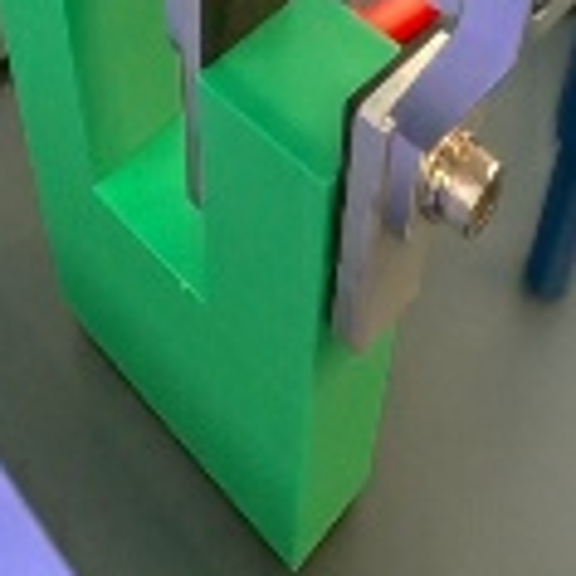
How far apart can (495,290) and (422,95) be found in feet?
0.494

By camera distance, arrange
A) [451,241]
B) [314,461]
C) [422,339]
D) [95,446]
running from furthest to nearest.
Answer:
[451,241] > [422,339] > [95,446] > [314,461]

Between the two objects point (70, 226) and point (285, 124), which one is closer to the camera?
point (285, 124)

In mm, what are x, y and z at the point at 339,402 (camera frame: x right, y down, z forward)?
(11, 19, 168)

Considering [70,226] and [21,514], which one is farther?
[70,226]

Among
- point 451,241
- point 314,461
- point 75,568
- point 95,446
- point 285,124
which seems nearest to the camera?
point 285,124

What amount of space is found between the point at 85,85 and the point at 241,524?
9.5 centimetres

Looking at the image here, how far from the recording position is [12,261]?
0.843 ft

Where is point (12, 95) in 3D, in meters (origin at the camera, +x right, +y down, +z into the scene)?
(-0.110, -0.057, 0.304)

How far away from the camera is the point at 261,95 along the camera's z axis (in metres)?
0.135

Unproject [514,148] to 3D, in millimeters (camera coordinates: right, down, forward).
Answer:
(84, -38, 292)

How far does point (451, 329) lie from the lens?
246 mm

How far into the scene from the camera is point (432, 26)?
12.62 inches

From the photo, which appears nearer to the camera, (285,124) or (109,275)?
(285,124)

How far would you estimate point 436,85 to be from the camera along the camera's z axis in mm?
113

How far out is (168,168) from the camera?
19.4 centimetres

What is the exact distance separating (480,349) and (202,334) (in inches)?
4.04

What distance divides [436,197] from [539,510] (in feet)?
0.390

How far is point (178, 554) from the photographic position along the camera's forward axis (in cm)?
20.2

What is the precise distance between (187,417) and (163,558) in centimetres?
2.9

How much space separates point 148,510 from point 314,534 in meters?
0.048

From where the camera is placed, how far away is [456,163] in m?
0.118

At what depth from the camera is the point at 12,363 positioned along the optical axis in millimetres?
235
